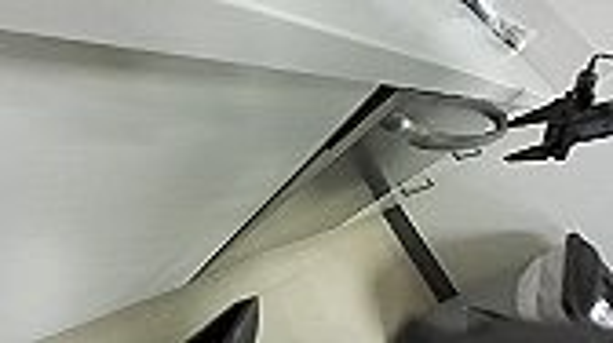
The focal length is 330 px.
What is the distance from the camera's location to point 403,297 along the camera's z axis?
4.737 feet

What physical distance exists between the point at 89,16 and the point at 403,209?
1580 millimetres

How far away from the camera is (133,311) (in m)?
0.835

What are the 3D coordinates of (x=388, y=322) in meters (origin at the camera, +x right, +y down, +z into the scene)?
(0.326, 0.601, 1.310)

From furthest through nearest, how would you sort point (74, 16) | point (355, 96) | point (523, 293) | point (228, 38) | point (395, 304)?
point (395, 304) → point (523, 293) → point (355, 96) → point (228, 38) → point (74, 16)

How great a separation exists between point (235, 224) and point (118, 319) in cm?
45.8

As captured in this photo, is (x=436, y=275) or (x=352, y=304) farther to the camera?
(x=436, y=275)

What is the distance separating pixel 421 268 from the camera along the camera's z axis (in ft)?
5.157

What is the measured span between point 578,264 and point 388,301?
0.683 meters

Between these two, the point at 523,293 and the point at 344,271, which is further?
the point at 344,271

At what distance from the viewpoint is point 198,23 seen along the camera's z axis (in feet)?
0.549

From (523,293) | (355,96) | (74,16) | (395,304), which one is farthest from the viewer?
(395,304)

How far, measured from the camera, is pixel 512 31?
3.649 feet

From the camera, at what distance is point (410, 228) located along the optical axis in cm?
158.1

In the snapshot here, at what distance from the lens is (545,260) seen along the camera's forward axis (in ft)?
3.410

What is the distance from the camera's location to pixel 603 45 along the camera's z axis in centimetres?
109.3

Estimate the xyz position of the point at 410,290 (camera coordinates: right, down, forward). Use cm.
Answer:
(47.1, 53.9, 149.8)

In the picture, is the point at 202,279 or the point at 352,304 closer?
the point at 202,279

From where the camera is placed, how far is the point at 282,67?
22.7cm

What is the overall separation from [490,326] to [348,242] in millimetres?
1363

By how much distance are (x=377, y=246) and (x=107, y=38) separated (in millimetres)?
1519

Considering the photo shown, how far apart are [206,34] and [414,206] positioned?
1.513 m

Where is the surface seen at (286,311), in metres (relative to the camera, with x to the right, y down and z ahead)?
(-0.065, 0.461, 1.083)
